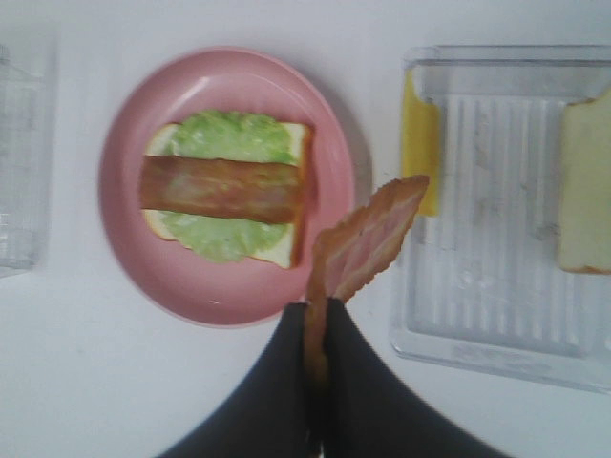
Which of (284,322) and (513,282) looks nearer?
(284,322)

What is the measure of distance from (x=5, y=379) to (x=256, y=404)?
1.475 ft

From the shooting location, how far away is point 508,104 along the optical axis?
0.345m

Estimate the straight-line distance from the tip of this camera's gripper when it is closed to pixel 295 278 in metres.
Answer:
0.239

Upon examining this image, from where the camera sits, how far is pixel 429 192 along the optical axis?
0.336 metres

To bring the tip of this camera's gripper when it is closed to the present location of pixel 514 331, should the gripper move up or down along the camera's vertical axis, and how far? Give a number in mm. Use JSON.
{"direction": "down", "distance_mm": 49}

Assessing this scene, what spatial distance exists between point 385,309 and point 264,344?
0.098m

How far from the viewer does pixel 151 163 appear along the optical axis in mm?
358

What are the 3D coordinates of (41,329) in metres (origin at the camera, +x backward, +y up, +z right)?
(-0.418, -0.102, -0.228)

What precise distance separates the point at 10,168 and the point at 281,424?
1.468 feet

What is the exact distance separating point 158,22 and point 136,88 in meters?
0.075

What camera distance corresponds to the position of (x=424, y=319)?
1.122 ft

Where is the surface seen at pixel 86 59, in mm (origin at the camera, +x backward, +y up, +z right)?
(-419, 132, -190)

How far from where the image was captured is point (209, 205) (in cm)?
34.7

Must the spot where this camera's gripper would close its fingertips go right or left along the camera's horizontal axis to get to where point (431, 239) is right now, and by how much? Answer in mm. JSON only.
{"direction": "right", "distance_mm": 90}

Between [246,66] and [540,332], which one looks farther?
[246,66]

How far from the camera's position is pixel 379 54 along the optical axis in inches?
14.15

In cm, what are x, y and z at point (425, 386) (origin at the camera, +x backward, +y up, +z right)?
(-34.6, -12.6, 8.7)

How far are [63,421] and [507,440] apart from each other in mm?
353

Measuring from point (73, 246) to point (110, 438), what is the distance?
162 mm

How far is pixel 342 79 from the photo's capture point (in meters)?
0.365

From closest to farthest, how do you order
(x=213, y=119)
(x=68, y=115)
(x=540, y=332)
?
(x=540, y=332), (x=213, y=119), (x=68, y=115)

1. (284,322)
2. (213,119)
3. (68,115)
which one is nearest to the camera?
(284,322)

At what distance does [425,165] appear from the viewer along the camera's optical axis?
1.066 ft

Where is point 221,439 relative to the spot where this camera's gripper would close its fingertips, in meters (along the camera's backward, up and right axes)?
(0.055, 0.000, -0.012)

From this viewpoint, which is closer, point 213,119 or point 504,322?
point 504,322

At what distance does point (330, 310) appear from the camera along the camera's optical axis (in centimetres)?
11.0
